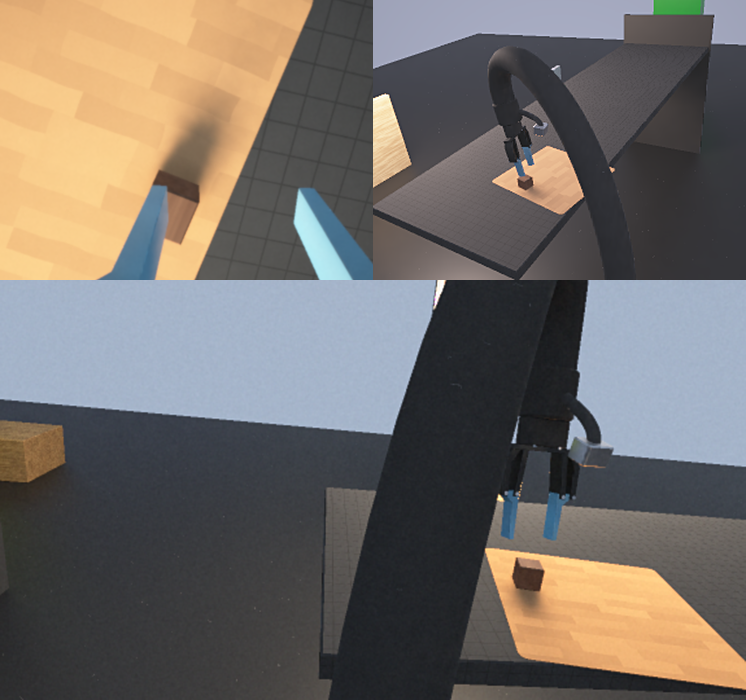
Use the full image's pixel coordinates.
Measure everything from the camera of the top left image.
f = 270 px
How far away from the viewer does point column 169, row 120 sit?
0.186 m
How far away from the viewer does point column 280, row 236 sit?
0.199 m
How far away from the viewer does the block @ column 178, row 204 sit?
0.164 m
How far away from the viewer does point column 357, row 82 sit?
0.177 m
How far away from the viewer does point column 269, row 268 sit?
0.204 m
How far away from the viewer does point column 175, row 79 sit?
0.181 m
